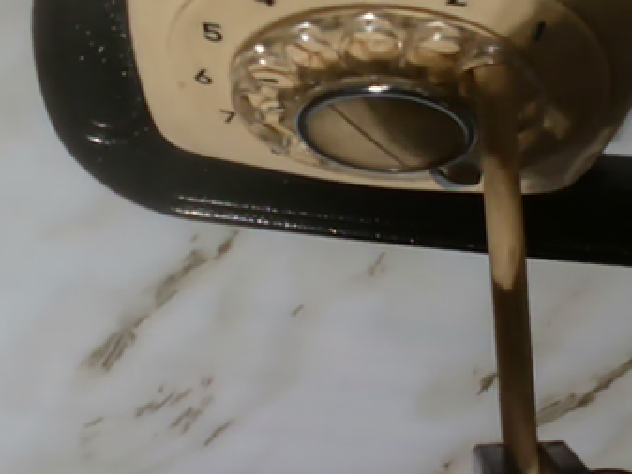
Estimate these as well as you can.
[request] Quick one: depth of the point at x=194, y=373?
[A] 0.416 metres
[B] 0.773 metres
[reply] [A]
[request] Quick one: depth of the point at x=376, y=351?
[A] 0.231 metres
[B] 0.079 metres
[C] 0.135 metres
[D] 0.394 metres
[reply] [D]
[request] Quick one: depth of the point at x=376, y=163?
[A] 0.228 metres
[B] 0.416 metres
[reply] [A]
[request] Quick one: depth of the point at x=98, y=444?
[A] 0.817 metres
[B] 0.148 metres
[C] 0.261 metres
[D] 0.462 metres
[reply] [D]
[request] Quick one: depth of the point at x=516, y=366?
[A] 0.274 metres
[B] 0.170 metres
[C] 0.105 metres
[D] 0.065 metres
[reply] [B]
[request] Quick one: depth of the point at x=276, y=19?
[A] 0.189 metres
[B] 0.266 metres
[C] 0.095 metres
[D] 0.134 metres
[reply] [A]
